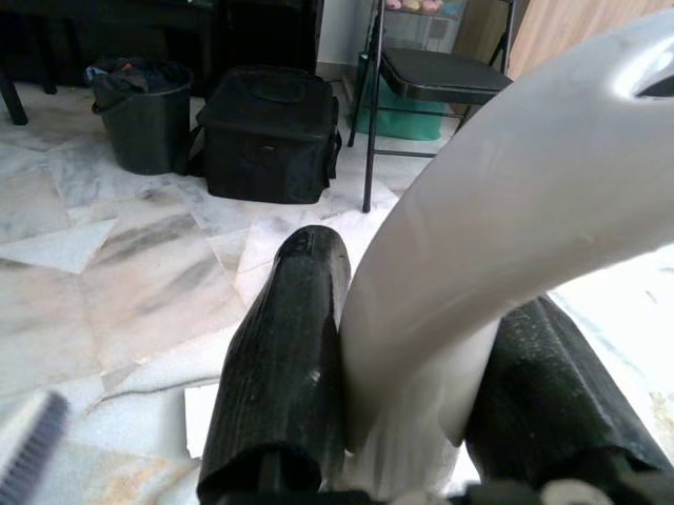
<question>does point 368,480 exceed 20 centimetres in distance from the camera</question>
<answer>nope</answer>
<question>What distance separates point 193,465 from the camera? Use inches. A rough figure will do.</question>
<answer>28</answer>
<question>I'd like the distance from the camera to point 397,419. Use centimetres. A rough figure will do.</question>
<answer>6</answer>
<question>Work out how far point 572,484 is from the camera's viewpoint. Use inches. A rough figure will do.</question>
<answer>3</answer>
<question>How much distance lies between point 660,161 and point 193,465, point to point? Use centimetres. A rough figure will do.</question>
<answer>82</answer>
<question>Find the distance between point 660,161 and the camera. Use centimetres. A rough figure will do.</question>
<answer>6</answer>
